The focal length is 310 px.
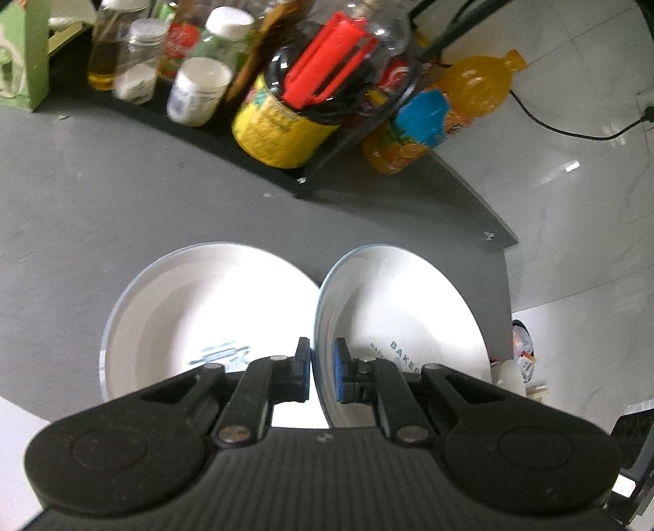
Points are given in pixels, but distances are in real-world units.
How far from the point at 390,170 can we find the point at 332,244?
17.5 cm

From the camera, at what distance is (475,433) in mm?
54

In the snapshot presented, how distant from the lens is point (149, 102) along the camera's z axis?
0.248 m

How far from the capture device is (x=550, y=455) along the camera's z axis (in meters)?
0.041

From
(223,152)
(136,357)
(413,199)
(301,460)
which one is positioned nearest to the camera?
(301,460)

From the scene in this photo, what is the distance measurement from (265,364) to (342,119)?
9.30 inches

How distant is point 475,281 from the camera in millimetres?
529

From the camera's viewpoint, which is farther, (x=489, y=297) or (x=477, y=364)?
(x=489, y=297)

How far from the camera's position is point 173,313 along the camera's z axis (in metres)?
0.211

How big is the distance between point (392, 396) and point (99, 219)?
257 millimetres

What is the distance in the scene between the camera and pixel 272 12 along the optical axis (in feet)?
0.614

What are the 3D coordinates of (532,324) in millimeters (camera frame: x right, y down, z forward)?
(830, 227, 983)

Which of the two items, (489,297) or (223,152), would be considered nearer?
(223,152)

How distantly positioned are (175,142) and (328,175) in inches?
7.59

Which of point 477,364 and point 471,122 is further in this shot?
point 471,122

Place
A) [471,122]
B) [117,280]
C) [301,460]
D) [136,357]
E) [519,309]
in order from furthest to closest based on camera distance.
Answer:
[519,309], [471,122], [117,280], [136,357], [301,460]

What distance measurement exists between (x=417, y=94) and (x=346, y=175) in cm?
15.3

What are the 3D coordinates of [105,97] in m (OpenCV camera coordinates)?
(-0.221, -0.171, 0.209)

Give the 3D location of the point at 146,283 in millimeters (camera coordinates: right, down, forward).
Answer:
(-126, 12, 188)

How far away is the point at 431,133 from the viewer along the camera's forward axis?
353 mm

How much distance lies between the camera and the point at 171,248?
238mm

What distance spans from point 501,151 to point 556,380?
89.2 centimetres

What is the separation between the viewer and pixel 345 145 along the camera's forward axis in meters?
0.257
